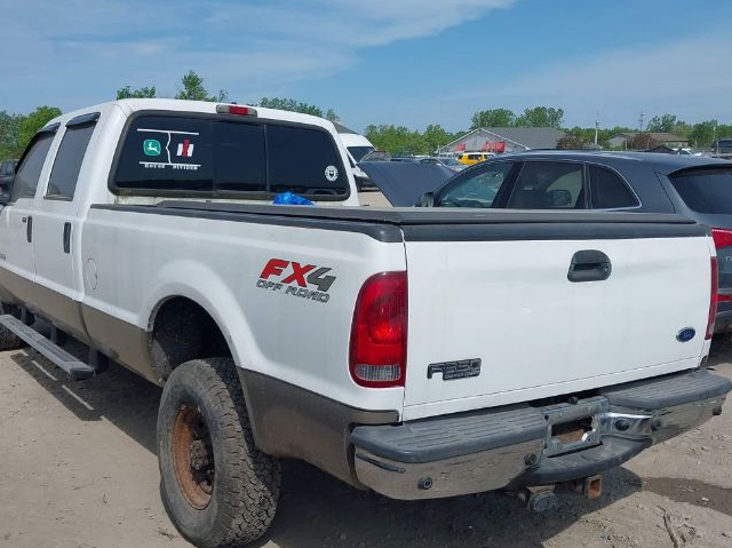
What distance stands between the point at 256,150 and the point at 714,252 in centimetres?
288

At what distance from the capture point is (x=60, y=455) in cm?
450

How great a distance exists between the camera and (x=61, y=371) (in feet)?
20.7

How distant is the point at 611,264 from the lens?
10.2 feet

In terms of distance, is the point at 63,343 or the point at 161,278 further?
the point at 63,343

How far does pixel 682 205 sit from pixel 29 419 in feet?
16.6

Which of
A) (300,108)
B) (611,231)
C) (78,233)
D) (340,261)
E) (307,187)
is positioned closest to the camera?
(340,261)

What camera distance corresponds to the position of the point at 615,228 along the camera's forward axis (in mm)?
3166

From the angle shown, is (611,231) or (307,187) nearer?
(611,231)

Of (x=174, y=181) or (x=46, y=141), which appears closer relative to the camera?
(x=174, y=181)

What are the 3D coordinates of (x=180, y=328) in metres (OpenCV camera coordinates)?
(-0.95, 0.28, 3.78)

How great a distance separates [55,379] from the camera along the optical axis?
6.05 meters

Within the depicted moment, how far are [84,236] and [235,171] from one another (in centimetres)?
111

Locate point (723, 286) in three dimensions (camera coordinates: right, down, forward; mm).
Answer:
(2682, 98, 5782)

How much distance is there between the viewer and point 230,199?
16.3 feet

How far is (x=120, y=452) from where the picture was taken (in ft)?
15.0

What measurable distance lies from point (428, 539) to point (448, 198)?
14.9ft

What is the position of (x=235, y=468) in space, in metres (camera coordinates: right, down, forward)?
(-0.55, 0.81, 3.09)

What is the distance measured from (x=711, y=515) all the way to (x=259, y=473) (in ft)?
7.79

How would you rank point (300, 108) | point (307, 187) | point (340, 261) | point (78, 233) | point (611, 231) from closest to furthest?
point (340, 261) < point (611, 231) < point (78, 233) < point (307, 187) < point (300, 108)

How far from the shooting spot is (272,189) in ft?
16.8

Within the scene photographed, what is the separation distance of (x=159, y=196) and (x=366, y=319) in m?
2.62

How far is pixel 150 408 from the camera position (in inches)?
211
